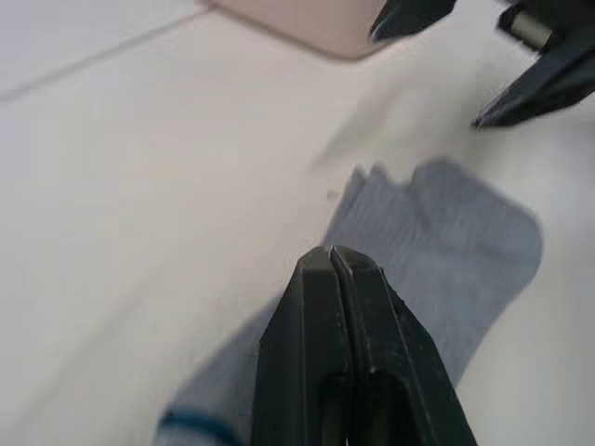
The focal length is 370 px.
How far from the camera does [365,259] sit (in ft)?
0.26

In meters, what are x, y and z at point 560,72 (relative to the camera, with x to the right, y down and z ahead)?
(0.091, -0.052, 0.126)

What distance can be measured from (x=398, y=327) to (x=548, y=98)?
0.12m

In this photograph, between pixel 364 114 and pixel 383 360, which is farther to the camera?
pixel 364 114

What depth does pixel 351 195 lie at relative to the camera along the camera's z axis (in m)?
0.20

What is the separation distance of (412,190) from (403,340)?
0.537ft

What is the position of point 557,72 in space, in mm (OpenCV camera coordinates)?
(91, -52, 126)

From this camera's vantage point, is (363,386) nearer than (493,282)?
Yes

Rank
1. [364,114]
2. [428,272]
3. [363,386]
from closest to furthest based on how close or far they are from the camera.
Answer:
[363,386], [428,272], [364,114]

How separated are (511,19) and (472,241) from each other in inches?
4.13

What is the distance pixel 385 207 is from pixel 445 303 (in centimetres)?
6.0

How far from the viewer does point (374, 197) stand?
8.03 inches

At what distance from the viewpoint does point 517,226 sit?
20.5cm

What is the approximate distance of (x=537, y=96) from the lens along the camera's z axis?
129 mm

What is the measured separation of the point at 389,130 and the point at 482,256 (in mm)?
121

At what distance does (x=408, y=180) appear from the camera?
0.22 meters

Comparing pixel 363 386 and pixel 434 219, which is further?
pixel 434 219

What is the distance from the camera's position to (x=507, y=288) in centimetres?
17.7

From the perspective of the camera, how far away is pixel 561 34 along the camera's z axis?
0.14 meters

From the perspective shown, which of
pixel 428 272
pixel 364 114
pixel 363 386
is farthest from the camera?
pixel 364 114

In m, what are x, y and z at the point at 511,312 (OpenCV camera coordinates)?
(0.102, 0.043, 0.172)

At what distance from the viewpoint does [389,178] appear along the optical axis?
21.9cm

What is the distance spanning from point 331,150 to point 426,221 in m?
0.08
